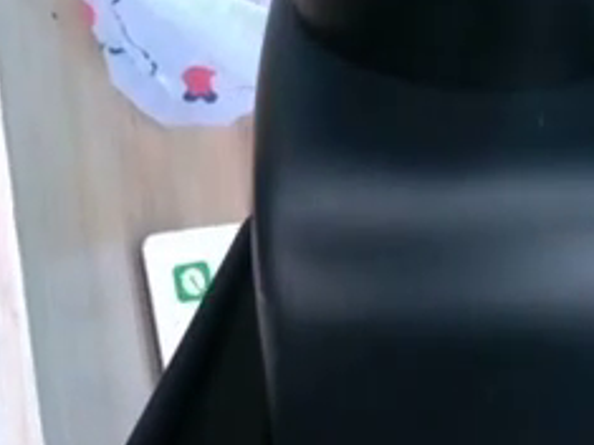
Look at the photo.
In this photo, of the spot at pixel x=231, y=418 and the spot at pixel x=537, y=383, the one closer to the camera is the spot at pixel x=537, y=383.
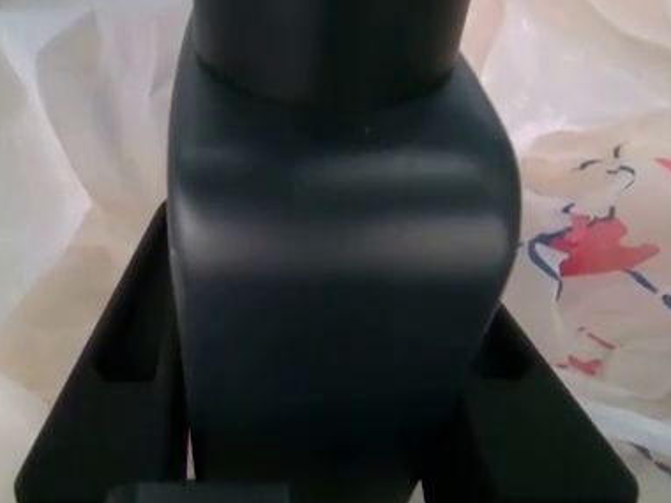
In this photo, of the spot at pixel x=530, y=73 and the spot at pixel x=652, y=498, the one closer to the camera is the spot at pixel x=652, y=498.
